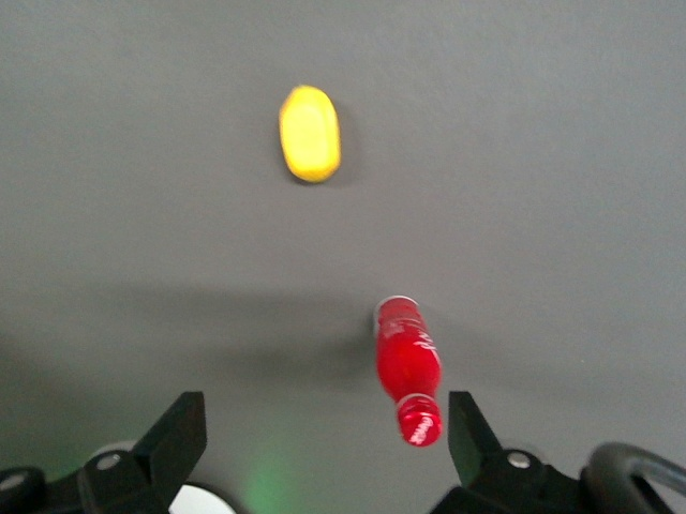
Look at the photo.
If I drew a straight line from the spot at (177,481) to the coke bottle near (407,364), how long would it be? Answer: 19.6 cm
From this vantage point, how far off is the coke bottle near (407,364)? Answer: 29.2 cm
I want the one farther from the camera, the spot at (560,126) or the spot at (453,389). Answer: the spot at (453,389)
